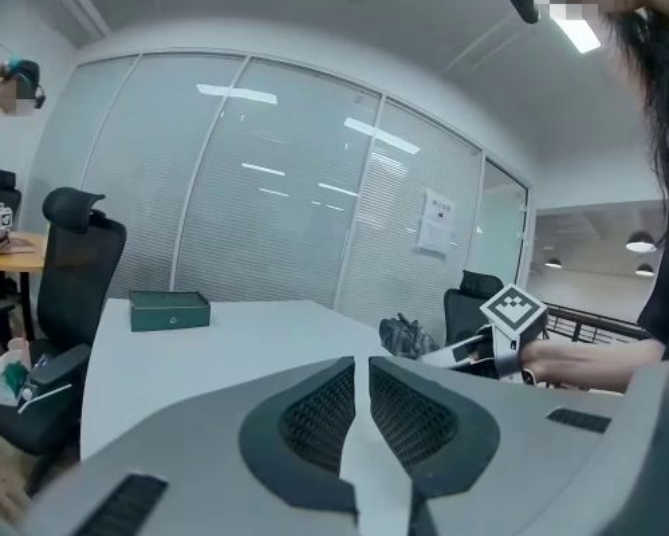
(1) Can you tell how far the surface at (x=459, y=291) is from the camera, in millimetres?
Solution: 1172 millimetres
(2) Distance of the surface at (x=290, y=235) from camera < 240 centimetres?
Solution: yes
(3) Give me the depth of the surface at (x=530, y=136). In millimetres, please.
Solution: 1528 millimetres
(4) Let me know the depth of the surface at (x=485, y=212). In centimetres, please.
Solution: 153.4 centimetres
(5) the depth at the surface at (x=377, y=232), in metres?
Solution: 1.335 metres
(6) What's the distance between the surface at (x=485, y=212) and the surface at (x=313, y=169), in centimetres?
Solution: 158.2 centimetres
